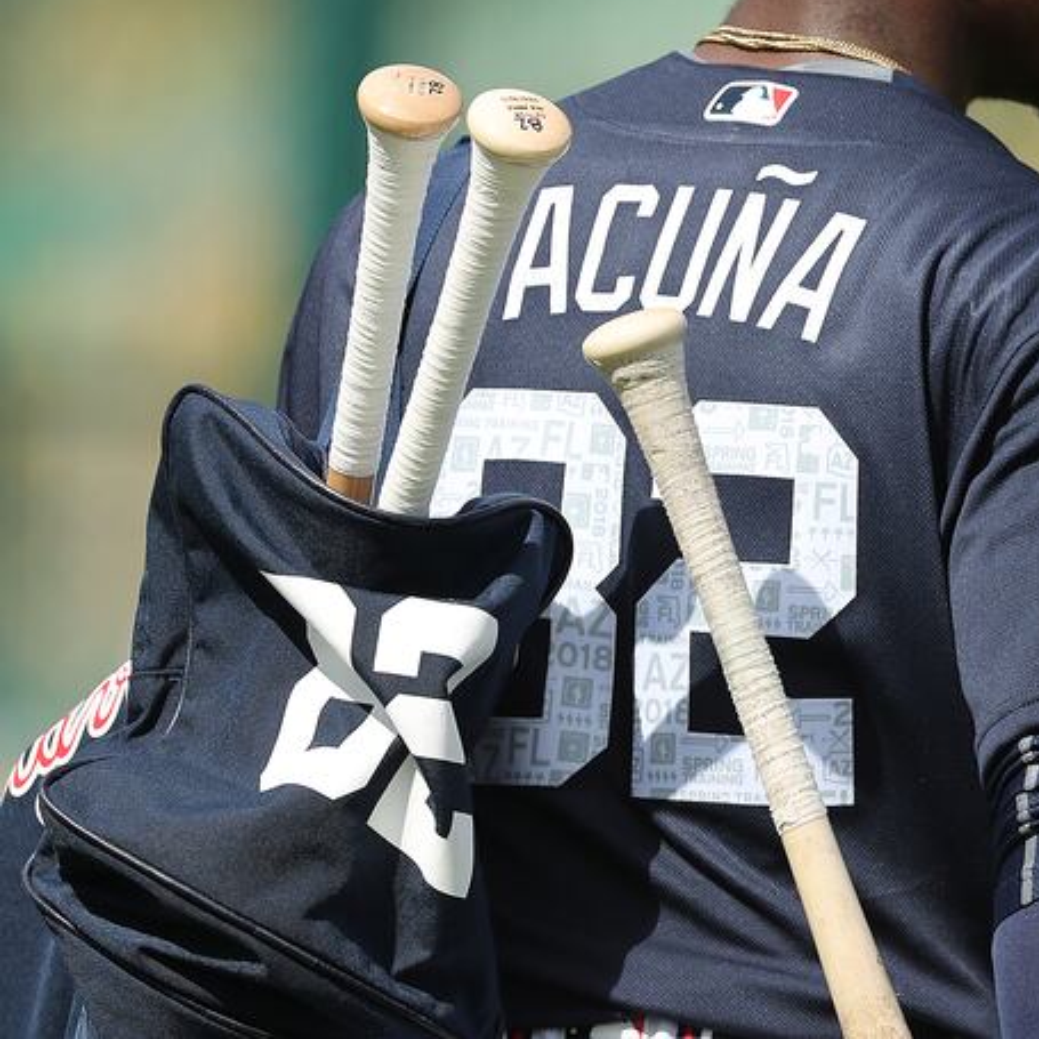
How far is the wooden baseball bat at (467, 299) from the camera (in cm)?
1536.7
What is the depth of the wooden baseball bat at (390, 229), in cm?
1538.1
